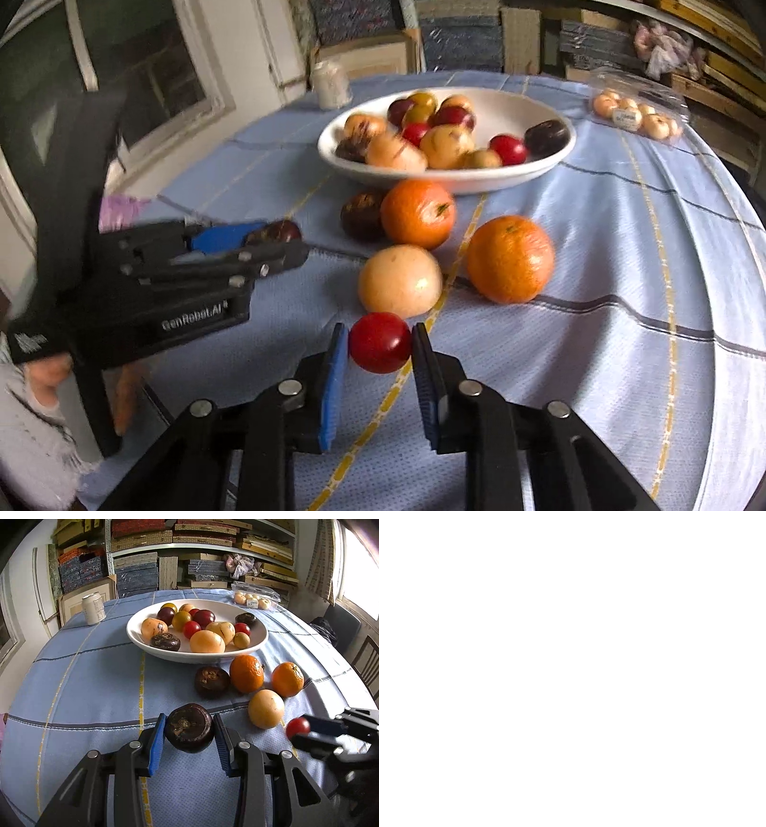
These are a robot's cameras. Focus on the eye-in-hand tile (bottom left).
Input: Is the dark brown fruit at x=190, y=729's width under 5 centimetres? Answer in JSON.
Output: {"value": true}
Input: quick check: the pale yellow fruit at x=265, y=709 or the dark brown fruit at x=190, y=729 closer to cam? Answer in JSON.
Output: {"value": "dark brown fruit"}
